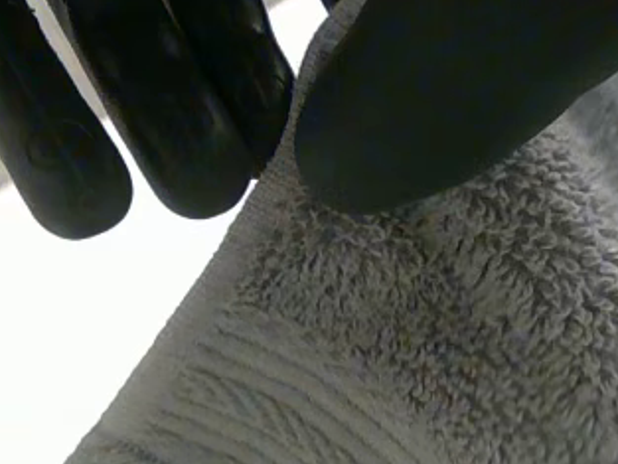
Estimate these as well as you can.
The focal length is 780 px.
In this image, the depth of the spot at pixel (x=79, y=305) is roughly 45.1 cm.
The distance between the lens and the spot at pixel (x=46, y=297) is 47.1 cm.
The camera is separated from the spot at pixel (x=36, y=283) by 48.8 cm.
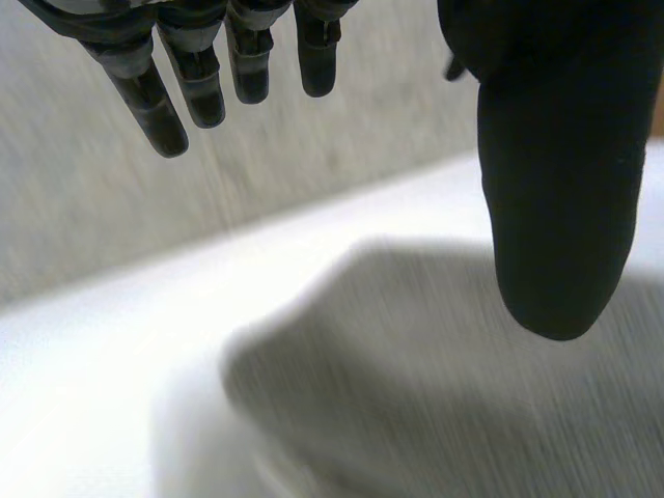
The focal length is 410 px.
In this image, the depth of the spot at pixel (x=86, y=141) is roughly 56.4 cm.
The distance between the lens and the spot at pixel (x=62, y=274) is 58.5 cm.
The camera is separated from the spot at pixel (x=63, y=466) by 26.4 cm.
